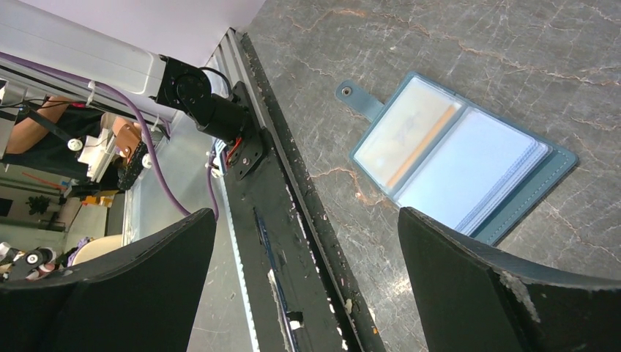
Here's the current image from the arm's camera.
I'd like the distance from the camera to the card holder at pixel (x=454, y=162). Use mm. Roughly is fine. 239 mm
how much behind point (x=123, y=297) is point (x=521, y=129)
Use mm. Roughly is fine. 146 mm
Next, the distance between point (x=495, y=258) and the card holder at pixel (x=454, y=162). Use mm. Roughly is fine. 169 mm
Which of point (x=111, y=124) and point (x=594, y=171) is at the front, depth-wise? Point (x=594, y=171)
